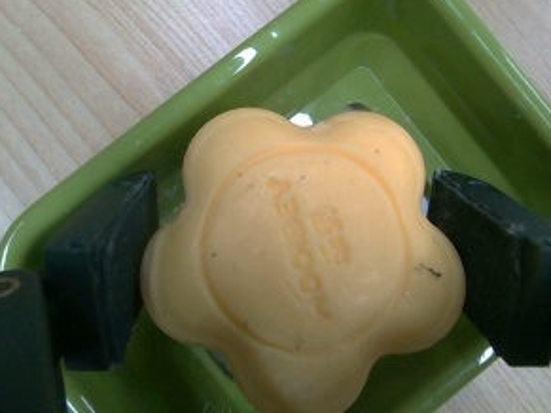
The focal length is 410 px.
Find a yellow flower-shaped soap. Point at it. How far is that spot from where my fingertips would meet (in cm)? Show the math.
Where the fingertips would meet: pixel (302, 209), depth ≈ 11.2 cm
Yellow flower-shaped soap: pixel (302, 269), depth ≈ 6.5 cm
Forward = object depth − fingertip depth = 6.5 − 11.2 = -4.7 cm
Right of the fingertips ≈ -0.4 cm
Down from the fingertips ≈ 0.7 cm
Total distance = √(forward² + right² + down²) = √((-4.7)² + (-0.4)² + 0.7²) = 4.8 cm
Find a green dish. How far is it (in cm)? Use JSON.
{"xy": [381, 44], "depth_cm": 11.4}
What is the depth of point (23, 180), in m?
0.129
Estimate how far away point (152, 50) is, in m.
0.132
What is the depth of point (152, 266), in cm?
7.4
